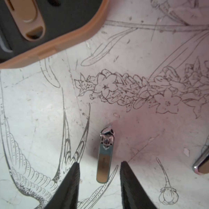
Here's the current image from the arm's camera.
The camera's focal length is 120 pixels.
* **estimated width of the small metal clipper at (x=104, y=155):** 1.2 centimeters
* **object length the small metal clipper at (x=104, y=155):** 5.3 centimeters
* **depth of the small metal clipper at (x=104, y=155):** 10.4 centimeters
